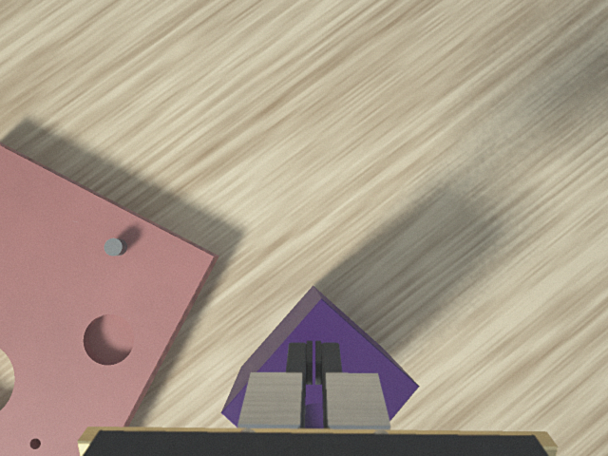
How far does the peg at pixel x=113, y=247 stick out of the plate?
Approx. 0.007 meters.

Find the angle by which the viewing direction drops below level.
Approx. 86 degrees.

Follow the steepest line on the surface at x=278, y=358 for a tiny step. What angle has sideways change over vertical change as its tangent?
Approx. 89 degrees.

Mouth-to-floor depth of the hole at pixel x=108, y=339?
Approx. 0.007 meters.

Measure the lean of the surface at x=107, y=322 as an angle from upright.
Approx. 90 degrees.

